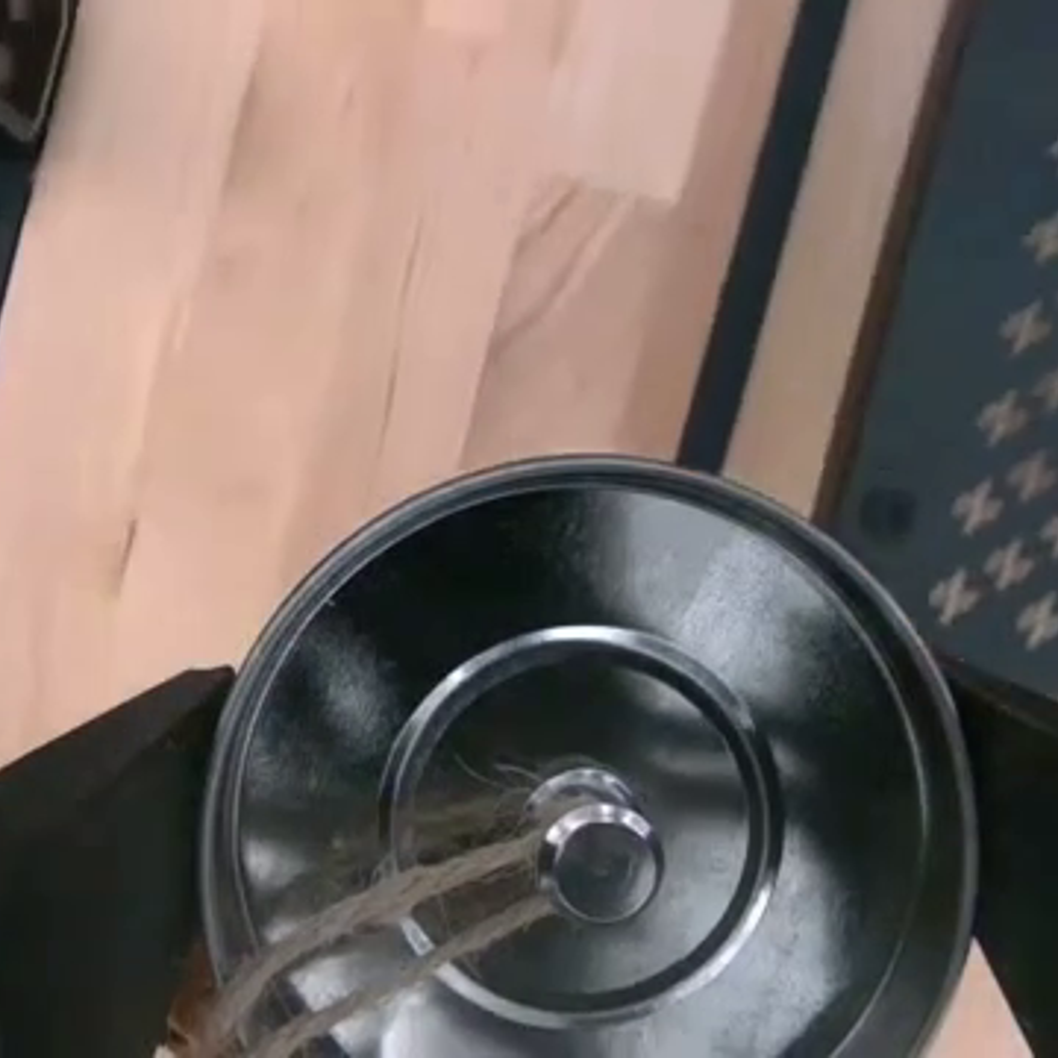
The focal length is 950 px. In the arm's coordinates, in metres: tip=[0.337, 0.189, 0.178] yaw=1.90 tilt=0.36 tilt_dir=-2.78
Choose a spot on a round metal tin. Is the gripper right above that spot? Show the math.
Round metal tin: at (580, 747)
Where the gripper would land: (573, 699)
Offset right in the image ≈ -0.001 m
Offset up in the image ≈ -0.003 m
Image right, in the arm's axes = (cos(yaw), sin(yaw)) = (cos(1.90), sin(1.90)) = (-0.323, 0.946)
Image up, in the arm's axes = (-sin(yaw), cos(yaw)) = (-0.946, -0.323)
Move = offset right · image right + offset up · image up = -0.001 · (-0.323, 0.946) + (-0.003) · (-0.946, -0.323) = (0.003, 0.000) m
New position = tip + move = (0.337, 0.189) + (0.003, 0.000) = (0.340, 0.189) m
Length of the move = √(0.003² + 0.000²) = 0.003 m
Lined up (within 0.02 m)? 0.003 < 0.02, so yes
